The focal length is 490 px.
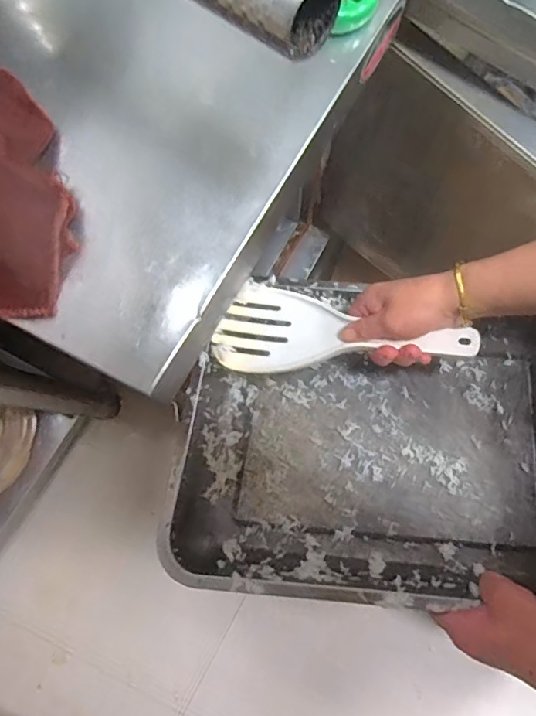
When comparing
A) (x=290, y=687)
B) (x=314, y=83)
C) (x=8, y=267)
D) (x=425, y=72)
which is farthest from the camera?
(x=290, y=687)

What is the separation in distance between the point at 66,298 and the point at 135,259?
46mm

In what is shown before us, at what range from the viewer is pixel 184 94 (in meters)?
0.34

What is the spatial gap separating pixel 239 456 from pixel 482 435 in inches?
9.58

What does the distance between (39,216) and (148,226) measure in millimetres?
59

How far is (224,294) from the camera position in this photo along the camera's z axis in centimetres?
49.8

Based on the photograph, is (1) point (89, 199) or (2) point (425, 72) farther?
(2) point (425, 72)

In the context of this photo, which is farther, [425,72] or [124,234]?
[425,72]

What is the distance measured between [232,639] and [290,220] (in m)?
0.79

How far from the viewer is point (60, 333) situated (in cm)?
31.3

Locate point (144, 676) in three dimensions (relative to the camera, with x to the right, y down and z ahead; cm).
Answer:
(-21.6, 58.3, 98.5)

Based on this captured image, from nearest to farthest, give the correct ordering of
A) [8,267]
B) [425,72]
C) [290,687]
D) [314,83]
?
[8,267] < [314,83] < [425,72] < [290,687]

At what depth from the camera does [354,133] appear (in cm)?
62.3

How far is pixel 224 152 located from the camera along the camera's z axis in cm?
32.9

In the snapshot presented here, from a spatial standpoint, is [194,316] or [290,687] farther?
[290,687]

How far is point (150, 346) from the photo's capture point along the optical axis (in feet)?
1.02

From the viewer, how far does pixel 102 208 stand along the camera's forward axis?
0.33m

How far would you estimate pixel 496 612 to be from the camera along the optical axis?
363mm

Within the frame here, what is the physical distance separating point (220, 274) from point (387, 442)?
0.851ft

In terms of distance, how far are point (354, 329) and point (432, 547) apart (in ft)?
0.70

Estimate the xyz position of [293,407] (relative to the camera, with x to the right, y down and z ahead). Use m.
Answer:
(0.030, 0.049, 0.509)

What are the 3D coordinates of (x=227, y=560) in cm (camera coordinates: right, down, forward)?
(-3.1, 17.7, 45.6)

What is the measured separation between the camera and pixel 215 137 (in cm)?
33.0
